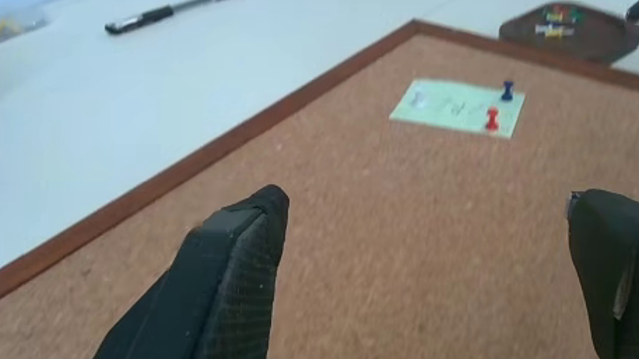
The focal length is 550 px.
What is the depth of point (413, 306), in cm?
22.5
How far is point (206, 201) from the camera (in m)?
0.290
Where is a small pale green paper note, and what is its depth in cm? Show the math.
Location: (445, 104)
Edge pixels: (403, 97), (518, 115)
Size in the image = sqrt((518 - 403)^2 + (115 - 97)^2) = 116 px
Actual size: about 7.4 cm
Distance from the camera = focal length * actual size / size in the image = 550 * 7.4 / 116 = 35.1 cm
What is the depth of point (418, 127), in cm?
32.9
